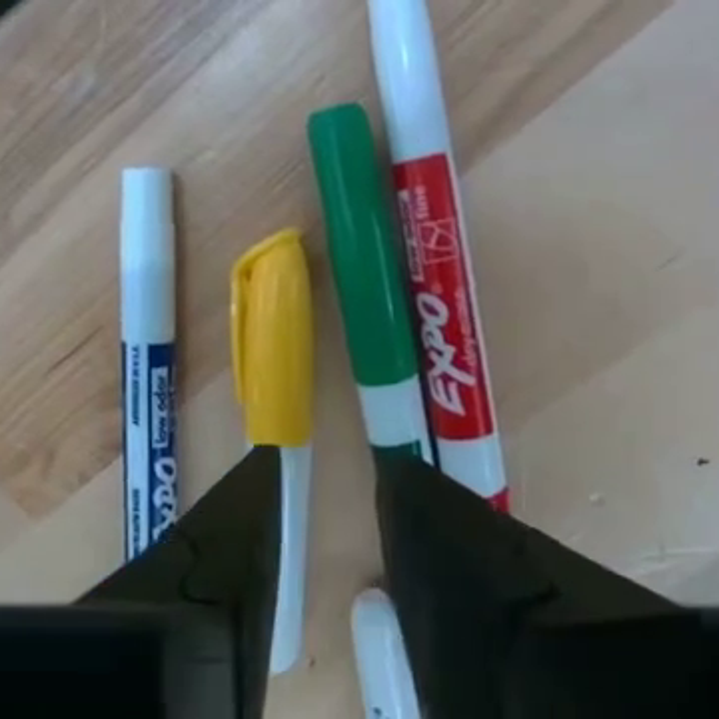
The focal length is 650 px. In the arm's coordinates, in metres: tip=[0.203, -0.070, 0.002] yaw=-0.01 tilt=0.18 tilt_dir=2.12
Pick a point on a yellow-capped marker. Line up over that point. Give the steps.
Yellow-capped marker: at (274, 380)
Where the gripper would land: (334, 447)
Offset right in the image ≈ -0.011 m
Offset up in the image ≈ 0.015 m
Image right, in the arm's axes = (cos(yaw), sin(yaw)) = (cos(-0.01), sin(-0.01)) = (1.000, -0.010)
Image up, in the arm's axes = (-sin(yaw), cos(yaw)) = (0.010, 1.000)
Move = offset right × image right + offset up × image up = -0.011 × (1.000, -0.010) + 0.015 × (0.010, 1.000) = (-0.011, 0.015) m
Target = tip + move = (0.203, -0.070) + (-0.011, 0.015) = (0.192, -0.055) m
Distance to move = √((-0.011)² + 0.015²) = 0.019 m
Already lined up (within 0.02 m)? 0.019 < 0.02, so yes
